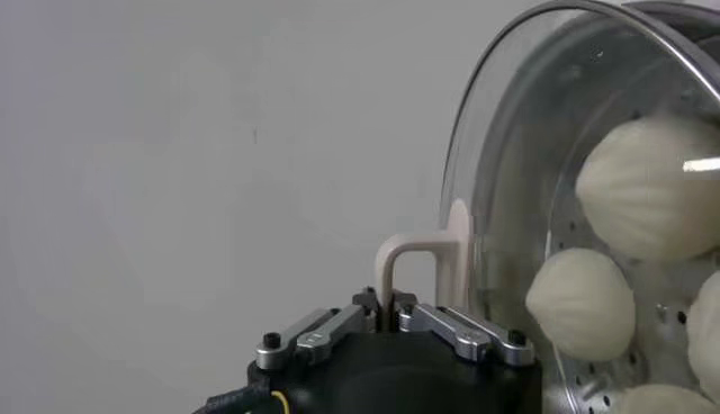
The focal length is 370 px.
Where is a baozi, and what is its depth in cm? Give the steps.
Position in the image: (578, 300)
Opposite edges: (544, 333), (624, 280)
Span in pixels = √((624 − 544)² + (333 − 280)²) = 96 px
Real span ≈ 6.3 cm
Distance from the camera = focal length × real span ÷ span in pixels = 370 × 6.3 ÷ 96 = 24.3 cm
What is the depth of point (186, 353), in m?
0.499
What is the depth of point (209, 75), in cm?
48.8
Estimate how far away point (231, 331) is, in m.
0.496
